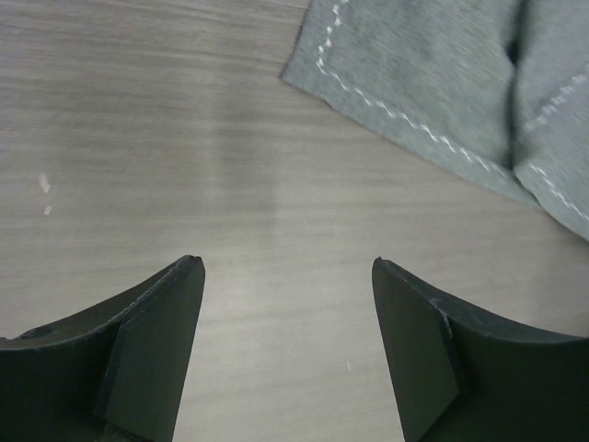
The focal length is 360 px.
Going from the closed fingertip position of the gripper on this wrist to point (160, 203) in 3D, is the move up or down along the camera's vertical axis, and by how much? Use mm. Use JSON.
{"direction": "up", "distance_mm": 31}

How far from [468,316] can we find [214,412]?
264 millimetres

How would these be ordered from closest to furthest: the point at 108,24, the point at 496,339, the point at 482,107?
1. the point at 496,339
2. the point at 108,24
3. the point at 482,107

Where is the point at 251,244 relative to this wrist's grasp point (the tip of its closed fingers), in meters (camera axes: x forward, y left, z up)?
(0.126, 0.030, 0.002)

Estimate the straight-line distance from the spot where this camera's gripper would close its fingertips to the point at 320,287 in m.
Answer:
0.155

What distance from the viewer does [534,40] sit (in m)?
0.316

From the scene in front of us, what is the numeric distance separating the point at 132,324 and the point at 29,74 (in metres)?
0.212

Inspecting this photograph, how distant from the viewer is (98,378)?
2.76 inches

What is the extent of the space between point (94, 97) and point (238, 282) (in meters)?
0.159

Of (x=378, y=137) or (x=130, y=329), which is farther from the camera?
(x=378, y=137)

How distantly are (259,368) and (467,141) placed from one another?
0.263 m

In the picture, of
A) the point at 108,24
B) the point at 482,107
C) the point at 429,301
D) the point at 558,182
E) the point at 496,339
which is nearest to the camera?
the point at 496,339

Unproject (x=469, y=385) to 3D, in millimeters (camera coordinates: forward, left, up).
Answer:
(71, -35, -32)

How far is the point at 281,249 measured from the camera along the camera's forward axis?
11.11 inches

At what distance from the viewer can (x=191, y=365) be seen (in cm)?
27.7

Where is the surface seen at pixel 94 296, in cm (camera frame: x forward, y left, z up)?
(24.8, 13.9, -5.1)

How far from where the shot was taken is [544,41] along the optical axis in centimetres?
32.0

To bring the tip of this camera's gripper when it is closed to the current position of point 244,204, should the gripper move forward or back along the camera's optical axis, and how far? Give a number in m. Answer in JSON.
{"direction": "forward", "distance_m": 0.119}

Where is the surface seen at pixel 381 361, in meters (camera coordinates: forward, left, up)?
(0.330, -0.079, -0.127)

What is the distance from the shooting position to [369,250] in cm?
30.6

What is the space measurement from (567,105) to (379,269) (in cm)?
33.0

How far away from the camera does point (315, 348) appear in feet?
1.005

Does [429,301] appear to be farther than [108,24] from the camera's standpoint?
No

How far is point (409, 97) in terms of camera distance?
0.289 m

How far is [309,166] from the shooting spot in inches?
10.93

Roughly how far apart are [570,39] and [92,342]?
1.421 feet

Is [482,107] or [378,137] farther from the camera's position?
[482,107]
